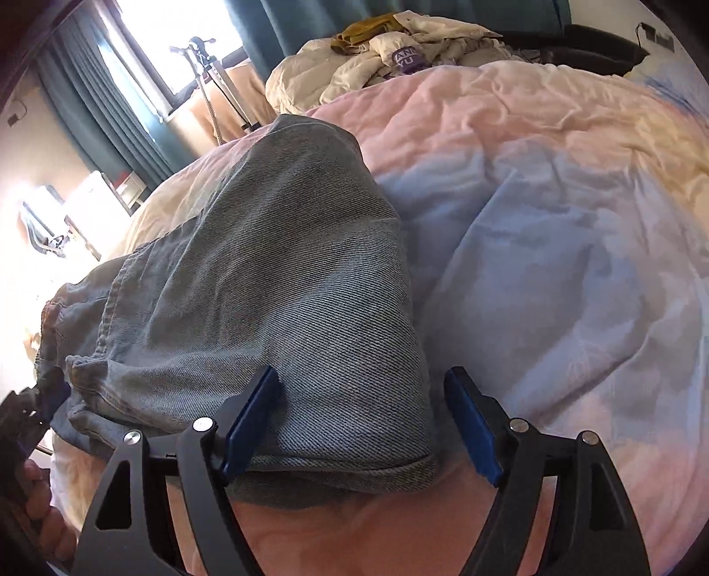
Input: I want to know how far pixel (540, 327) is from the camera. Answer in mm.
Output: About 115 millimeters.
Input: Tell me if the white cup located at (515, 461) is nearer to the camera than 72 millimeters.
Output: Not found.
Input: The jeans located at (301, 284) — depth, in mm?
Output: About 126 millimeters.
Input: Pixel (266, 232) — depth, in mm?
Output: About 138 millimeters.
